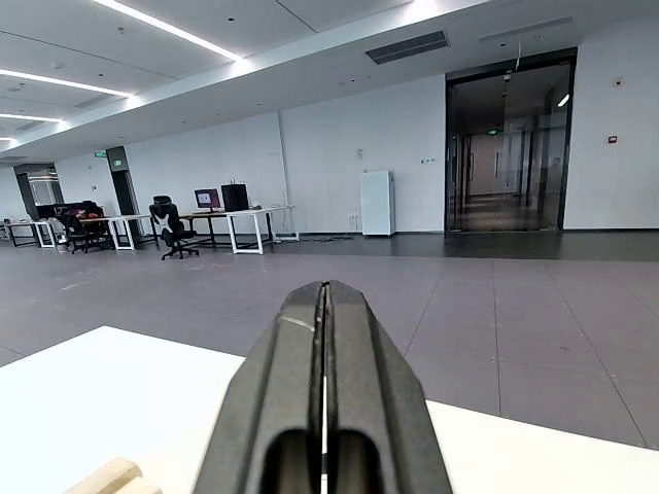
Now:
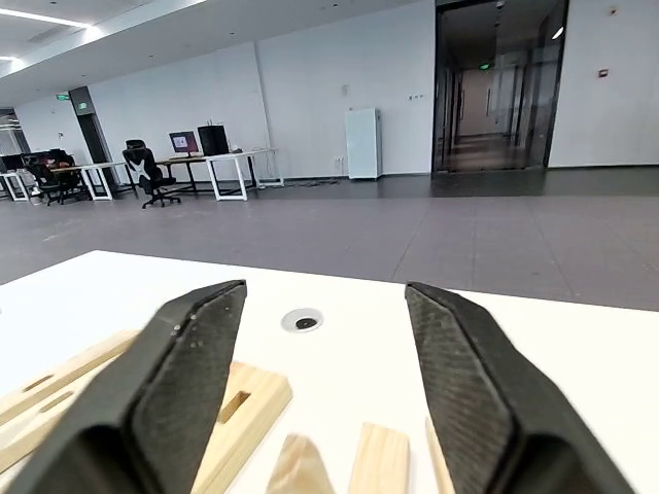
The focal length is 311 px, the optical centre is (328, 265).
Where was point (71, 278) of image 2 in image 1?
[74, 363]
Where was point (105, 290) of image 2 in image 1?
[106, 384]
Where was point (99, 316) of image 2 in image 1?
[94, 424]
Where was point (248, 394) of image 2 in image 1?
out of view
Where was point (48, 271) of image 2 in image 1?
[53, 351]
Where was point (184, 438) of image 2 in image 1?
out of view
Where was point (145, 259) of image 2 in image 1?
[153, 342]
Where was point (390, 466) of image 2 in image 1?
out of view
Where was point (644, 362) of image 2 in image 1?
out of view
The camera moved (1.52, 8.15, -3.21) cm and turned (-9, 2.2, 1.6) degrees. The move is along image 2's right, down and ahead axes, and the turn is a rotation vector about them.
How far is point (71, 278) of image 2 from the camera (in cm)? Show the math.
Same point in image 1: (74, 363)
Lens distortion: small
Corrected for the turn = (74, 363) rotated by (9, -2.2, -1.6) degrees = (66, 321)
Shift in y = 321 - 278 = 43 px
Pixels from centre = 321 - 265 = 56 px
Depth = (focal length × move down - pixels from centre × move ahead) / shift = (311 × 8.15 - 56 × (-3.21)) / 43 = (2534.65 - (-179.76)) / 43 = 2714.41 / 43 = 63.1 cm
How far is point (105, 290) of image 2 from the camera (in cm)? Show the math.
Same point in image 1: (106, 384)
Lens distortion: small
Corrected for the turn = (106, 384) rotated by (9, -2.2, -1.6) degrees = (101, 339)
Shift in y = 339 - 290 = 49 px
Pixels from centre = 339 - 265 = 74 px
Depth = (focal length × move down - pixels from centre × move ahead) / shift = (311 × 8.15 - 74 × (-3.21)) / 49 = (2534.65 - (-237.54)) / 49 = 2772.19 / 49 = 56.6 cm
